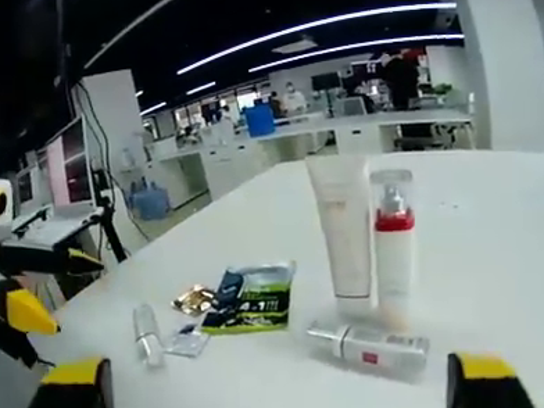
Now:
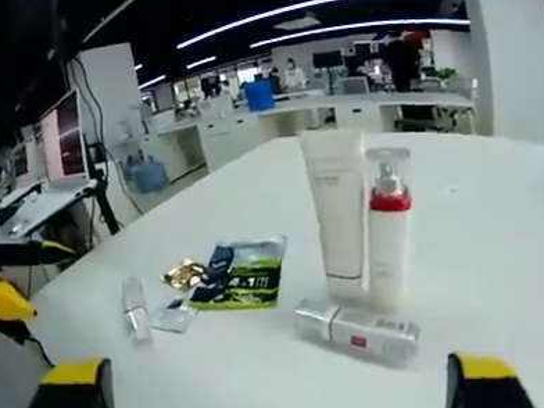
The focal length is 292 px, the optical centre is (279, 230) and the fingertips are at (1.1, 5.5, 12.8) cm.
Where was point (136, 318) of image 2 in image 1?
[149, 344]
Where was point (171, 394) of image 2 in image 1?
out of view
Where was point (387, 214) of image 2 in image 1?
[393, 234]
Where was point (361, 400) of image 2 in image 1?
out of view
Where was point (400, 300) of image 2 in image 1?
[408, 316]
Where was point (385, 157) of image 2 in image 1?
[388, 180]
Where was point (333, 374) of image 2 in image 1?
[344, 390]
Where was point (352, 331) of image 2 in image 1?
[363, 349]
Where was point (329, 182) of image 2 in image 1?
[336, 206]
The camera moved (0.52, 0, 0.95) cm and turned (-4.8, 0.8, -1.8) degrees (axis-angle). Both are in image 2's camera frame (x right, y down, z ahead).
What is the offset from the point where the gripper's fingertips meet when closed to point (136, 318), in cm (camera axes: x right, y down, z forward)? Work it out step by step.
In image 1: (149, 344)
Lens distortion: too large to triangulate
Estimated depth ~ 30.9 cm
Right of the camera ~ -17.1 cm
Down from the camera ~ 10.6 cm
From the fingertips = (right, down, depth) - fingertips = (-17.1, 10.6, 30.9) - (1.1, 5.5, 12.8) = (-18.2, 5.1, 18.1) cm
Between the fingers? no
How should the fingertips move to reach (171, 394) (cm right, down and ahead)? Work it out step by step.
In image 1: out of view, so can't triangulate
Estimated depth ~ 23.7 cm
Right of the camera ~ -10.5 cm
Down from the camera ~ 16.1 cm
From the fingertips = (right, down, depth) - fingertips = (-10.5, 16.1, 23.7) - (1.1, 5.5, 12.8) = (-11.6, 10.6, 10.9) cm
Between the fingers? no
